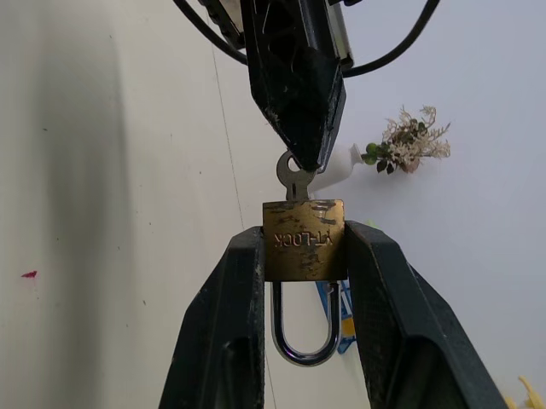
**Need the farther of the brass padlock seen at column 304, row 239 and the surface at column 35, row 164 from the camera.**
The surface at column 35, row 164 is deeper.

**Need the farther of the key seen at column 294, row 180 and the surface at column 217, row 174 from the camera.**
The surface at column 217, row 174 is deeper.

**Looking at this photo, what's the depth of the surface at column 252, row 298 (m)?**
0.067 meters, roughly.

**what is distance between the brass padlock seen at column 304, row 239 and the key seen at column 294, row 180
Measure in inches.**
That's roughly 0.8 inches.

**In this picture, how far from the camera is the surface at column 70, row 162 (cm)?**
The depth is 19.6 centimeters.

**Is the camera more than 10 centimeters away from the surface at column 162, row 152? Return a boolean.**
True

